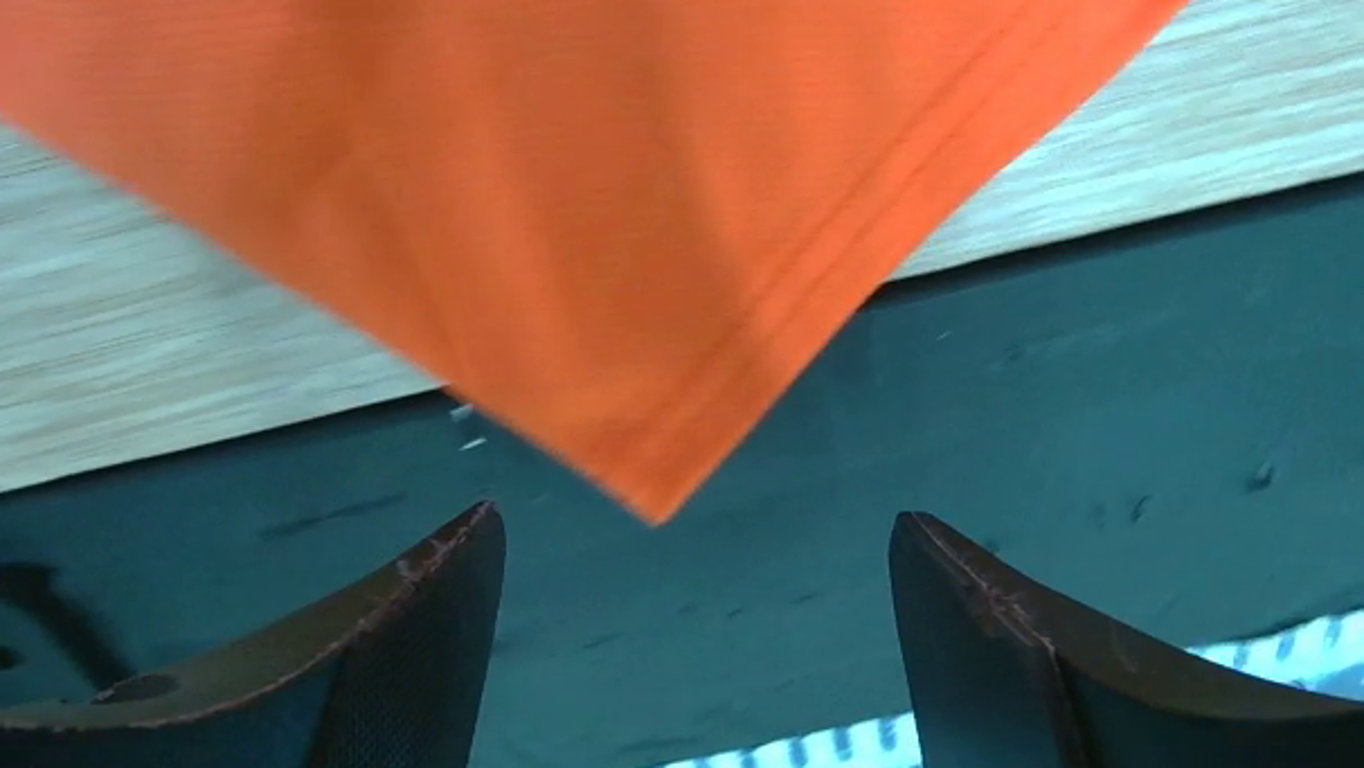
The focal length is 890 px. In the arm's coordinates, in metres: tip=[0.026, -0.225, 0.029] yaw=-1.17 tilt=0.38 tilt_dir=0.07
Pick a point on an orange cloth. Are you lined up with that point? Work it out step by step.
Orange cloth: pixel (597, 140)
Where the gripper would land: (691, 476)
Gap right in the image ~ -0.013 m
Gap up in the image ~ 0.061 m
Image right, in the arm's axes = (cos(yaw), sin(yaw)) = (cos(-1.17), sin(-1.17)) = (0.390, -0.921)
Image up, in the arm's axes = (-sin(yaw), cos(yaw)) = (0.921, 0.390)
Move = gap right * image right + gap up * image up = -0.013 * (0.390, -0.921) + 0.061 * (0.921, 0.390) = (0.051, 0.036) m
Goal = tip + move = (0.026, -0.225) + (0.051, 0.036) = (0.077, -0.189) m
Distance to move = sqrt(0.051**2 + 0.036**2) = 0.062 m
Lined up (within 0.02 m)? 0.062 >= 0.02, so no
